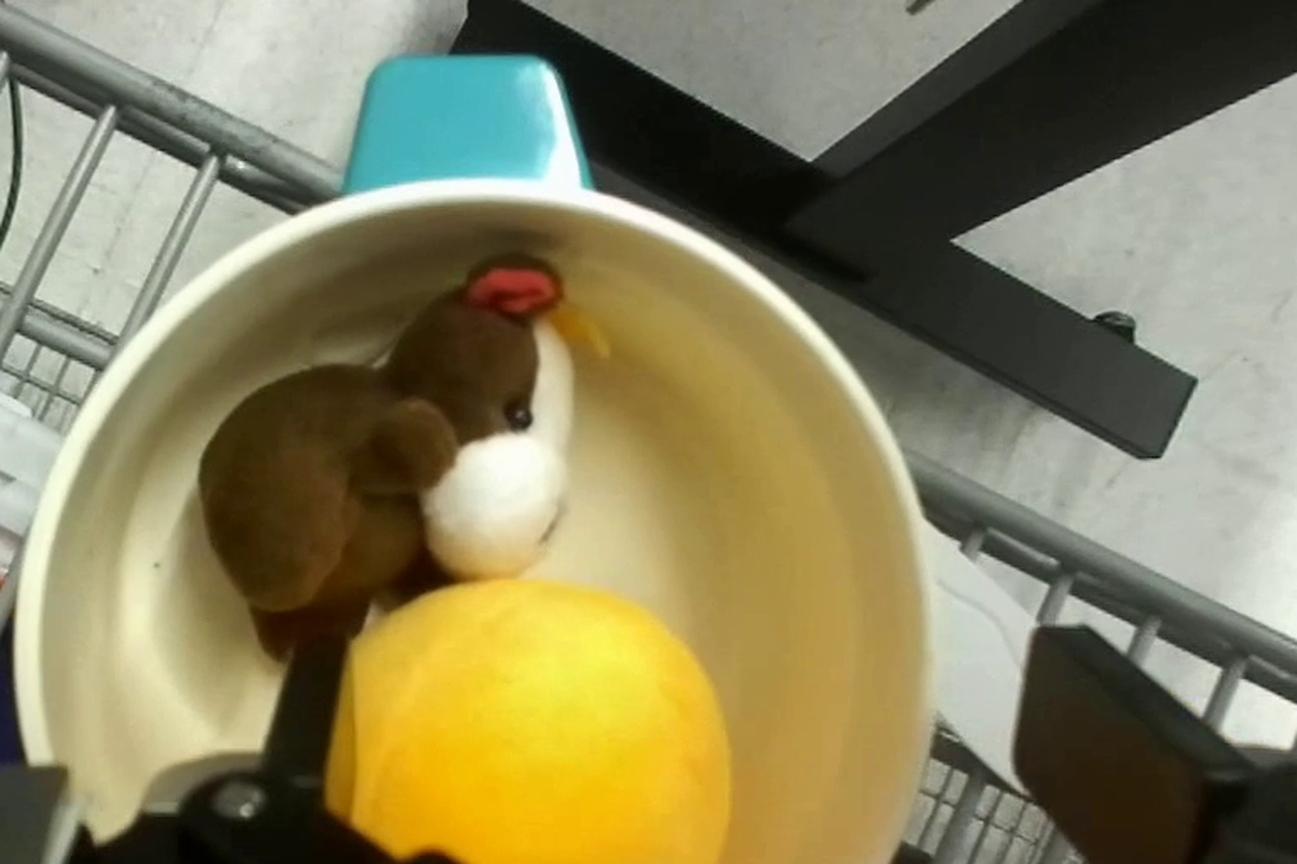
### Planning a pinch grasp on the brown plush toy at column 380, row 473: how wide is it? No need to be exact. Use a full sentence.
From the image, the width of the brown plush toy at column 380, row 473 is estimated at 0.04 metres.

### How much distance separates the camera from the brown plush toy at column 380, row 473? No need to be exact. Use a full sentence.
Along the camera's viewing axis, the brown plush toy at column 380, row 473 is 0.18 metres out.

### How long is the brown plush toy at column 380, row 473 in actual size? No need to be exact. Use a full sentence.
The longest side of the brown plush toy at column 380, row 473 is approximately 0.06 metres.

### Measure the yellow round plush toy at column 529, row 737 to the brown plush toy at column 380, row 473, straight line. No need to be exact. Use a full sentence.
As the crow flies, the yellow round plush toy at column 529, row 737 to the brown plush toy at column 380, row 473 is 0.04 metres.

